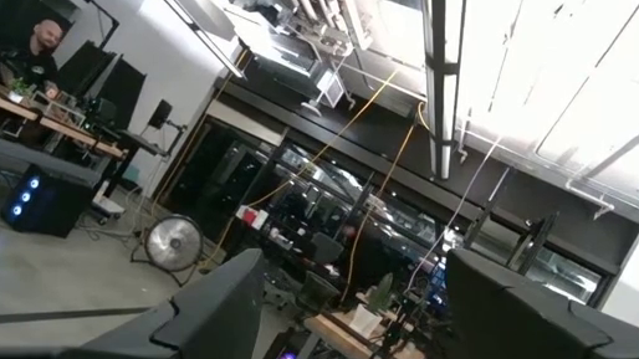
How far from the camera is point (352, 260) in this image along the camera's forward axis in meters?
4.946

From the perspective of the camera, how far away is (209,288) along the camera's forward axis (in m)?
0.078

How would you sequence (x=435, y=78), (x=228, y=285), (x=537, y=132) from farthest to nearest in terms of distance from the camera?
(x=537, y=132)
(x=435, y=78)
(x=228, y=285)

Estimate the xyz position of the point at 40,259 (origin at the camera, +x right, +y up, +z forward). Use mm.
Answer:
(-1955, -557, 2772)

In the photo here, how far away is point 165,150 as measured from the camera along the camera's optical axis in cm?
485.5

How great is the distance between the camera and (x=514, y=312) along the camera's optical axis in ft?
0.240

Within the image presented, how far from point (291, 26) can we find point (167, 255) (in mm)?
2629

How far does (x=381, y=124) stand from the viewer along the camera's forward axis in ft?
17.915

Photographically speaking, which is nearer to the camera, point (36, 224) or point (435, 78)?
point (435, 78)

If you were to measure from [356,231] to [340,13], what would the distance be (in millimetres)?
2532

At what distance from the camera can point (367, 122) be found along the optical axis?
5.503 m

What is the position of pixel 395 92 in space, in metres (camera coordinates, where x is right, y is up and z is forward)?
(0.966, 1.095, 5.141)

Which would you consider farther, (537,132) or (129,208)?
(129,208)

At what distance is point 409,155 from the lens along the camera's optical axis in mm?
5252

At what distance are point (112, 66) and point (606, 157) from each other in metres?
5.312

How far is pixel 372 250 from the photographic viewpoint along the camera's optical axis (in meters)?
4.946

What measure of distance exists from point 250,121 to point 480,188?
3224 mm

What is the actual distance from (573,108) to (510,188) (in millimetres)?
1616

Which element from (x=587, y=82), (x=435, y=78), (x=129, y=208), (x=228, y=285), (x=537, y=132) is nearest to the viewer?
(x=228, y=285)

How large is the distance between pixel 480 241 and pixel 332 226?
179.2 cm

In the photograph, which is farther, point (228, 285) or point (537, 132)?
point (537, 132)

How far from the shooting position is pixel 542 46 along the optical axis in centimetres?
300.6

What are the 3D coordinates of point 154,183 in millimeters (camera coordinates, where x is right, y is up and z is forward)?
(-2323, -56, 5674)
